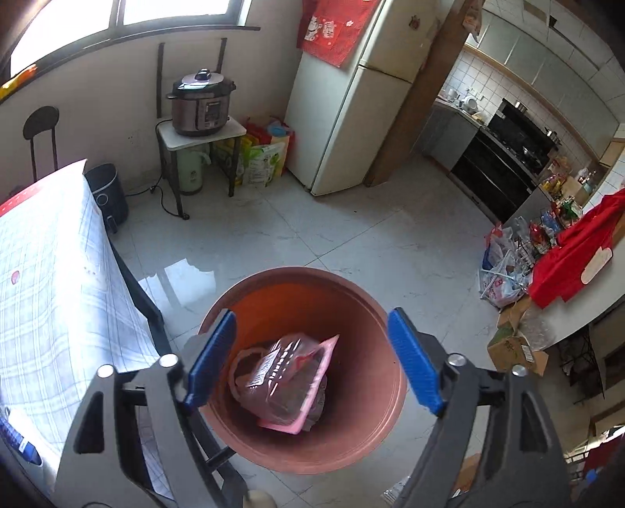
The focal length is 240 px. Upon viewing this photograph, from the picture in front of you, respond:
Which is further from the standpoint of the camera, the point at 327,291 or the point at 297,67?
the point at 297,67

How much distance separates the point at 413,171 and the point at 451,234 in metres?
0.824

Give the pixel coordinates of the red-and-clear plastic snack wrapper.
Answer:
(287, 385)

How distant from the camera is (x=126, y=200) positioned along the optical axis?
3.542 feet

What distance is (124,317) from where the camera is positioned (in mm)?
212

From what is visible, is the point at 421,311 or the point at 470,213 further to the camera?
the point at 470,213

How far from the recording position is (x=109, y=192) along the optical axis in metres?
0.815

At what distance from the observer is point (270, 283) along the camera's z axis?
0.302 metres

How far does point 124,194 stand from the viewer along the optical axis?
42.96 inches

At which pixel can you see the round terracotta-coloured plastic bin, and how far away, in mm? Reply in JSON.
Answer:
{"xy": [381, 324], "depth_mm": 309}

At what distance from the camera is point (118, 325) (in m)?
0.192

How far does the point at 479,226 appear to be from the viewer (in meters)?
2.043

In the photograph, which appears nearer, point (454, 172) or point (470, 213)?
point (470, 213)

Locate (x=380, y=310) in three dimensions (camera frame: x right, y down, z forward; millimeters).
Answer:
(92, 82, 312)

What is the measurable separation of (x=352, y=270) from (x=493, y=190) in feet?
7.096

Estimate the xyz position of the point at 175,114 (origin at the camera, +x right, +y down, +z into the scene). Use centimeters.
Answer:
(-58.8, -58.3, 78.9)

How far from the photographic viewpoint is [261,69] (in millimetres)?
1106

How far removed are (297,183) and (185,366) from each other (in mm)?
1554

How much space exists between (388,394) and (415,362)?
241 mm
